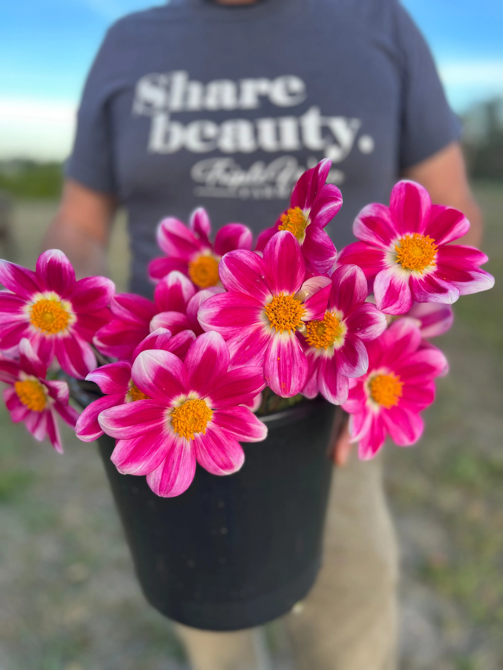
Estimate the distance between the camera and the pink petal @ <133, 419>. Report lengths in millimeters. A rough figure will do. Answer in a sentence. The z-distance from the camera to the pink petal @ <133, 419> is 667mm.
which is deeper pixel <255, 534> or pixel <237, 275>
Answer in a sentence. Depth comparison of pixel <255, 534> and pixel <237, 275>: the farther is pixel <255, 534>.
how far apart the black bucket @ <235, 527> and the pink dahlia flower @ <186, 415>
Report lengths in millimeters. A rough figure will do. Answer in a sentence. The black bucket @ <235, 527> and the pink dahlia flower @ <186, 415> sit about 160mm from each other.
